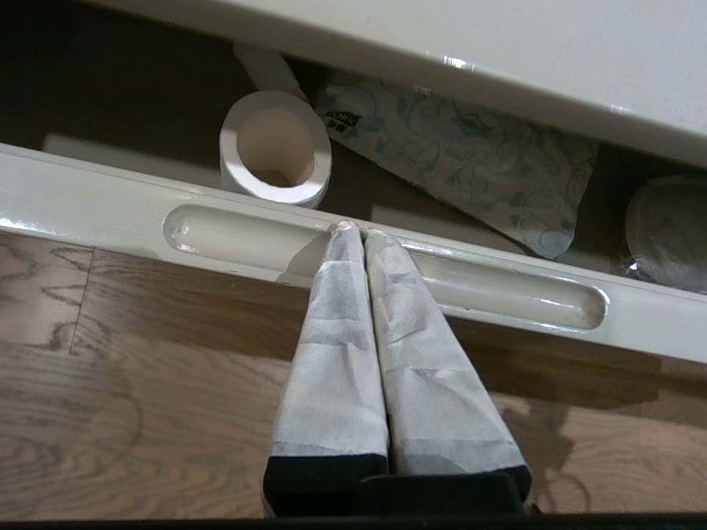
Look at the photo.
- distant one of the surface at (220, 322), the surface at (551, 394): surface at (551, 394)
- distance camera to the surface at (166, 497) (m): 0.648
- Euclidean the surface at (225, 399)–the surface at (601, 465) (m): 0.628
